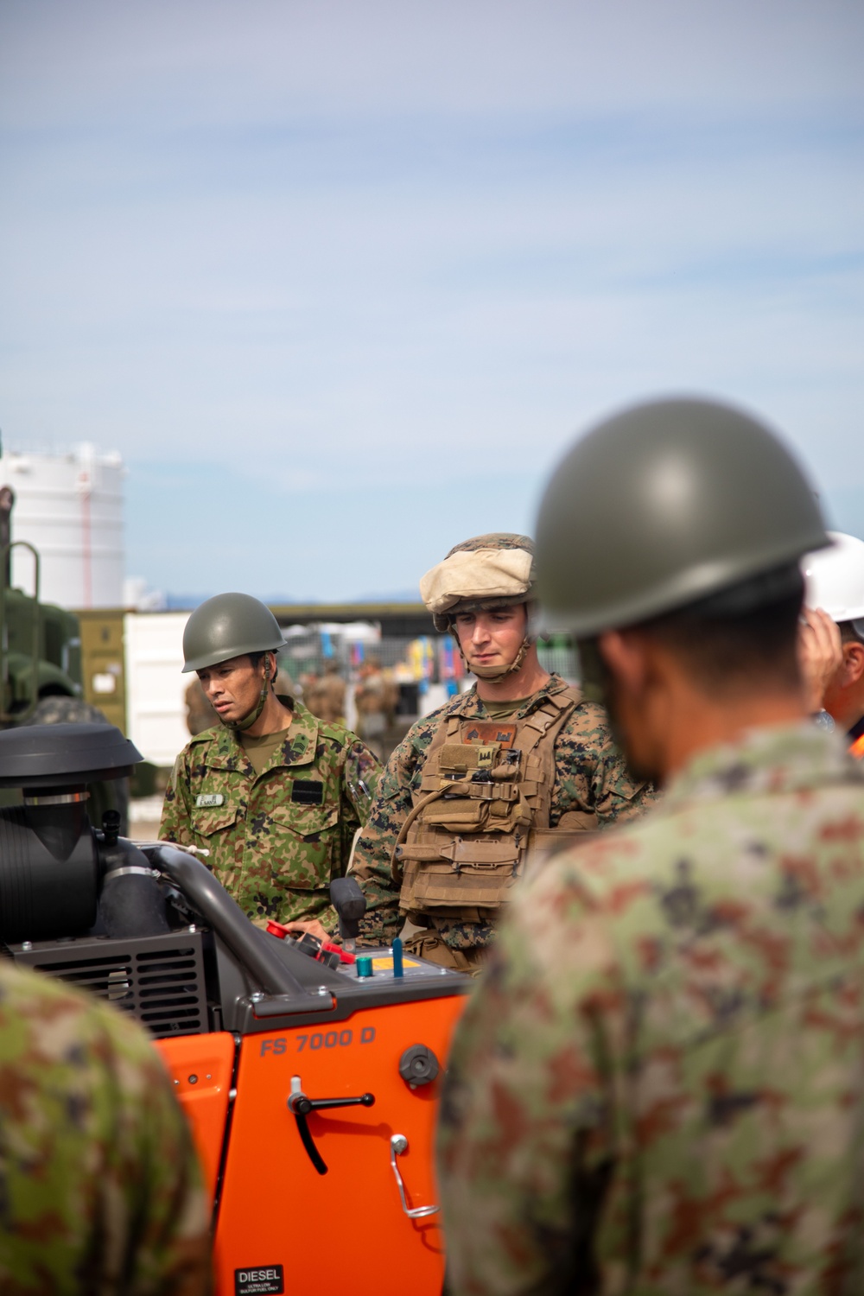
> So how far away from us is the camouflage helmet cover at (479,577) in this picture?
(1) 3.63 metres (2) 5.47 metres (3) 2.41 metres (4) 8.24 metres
(1)
